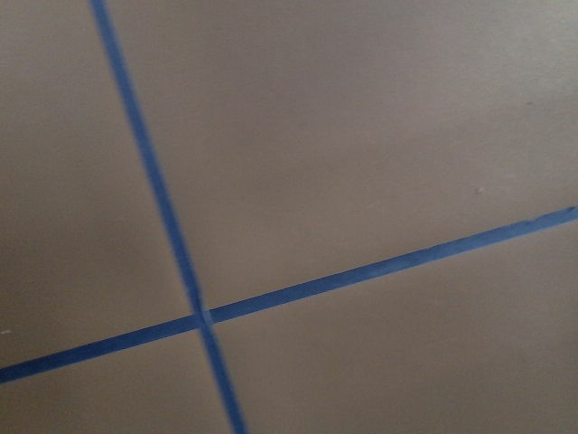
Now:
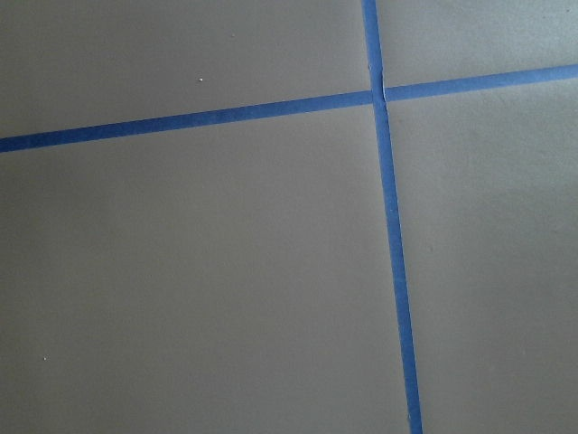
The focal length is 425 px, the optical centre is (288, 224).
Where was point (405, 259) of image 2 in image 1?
out of view
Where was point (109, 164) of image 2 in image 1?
out of view
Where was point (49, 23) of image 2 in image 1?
out of view
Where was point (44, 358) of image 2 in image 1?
out of view
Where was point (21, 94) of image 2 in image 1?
out of view
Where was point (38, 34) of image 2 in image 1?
out of view
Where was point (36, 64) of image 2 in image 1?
out of view
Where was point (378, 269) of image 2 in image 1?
out of view
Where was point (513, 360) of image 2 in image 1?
out of view
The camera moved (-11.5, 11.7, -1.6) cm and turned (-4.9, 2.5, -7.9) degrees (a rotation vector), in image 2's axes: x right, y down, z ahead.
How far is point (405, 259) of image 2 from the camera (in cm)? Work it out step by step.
In image 1: out of view, so can't triangulate
Depth ≈ 32.5 cm
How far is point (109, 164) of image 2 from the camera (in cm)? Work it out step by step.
In image 1: out of view, so can't triangulate
Depth ≈ 30.9 cm
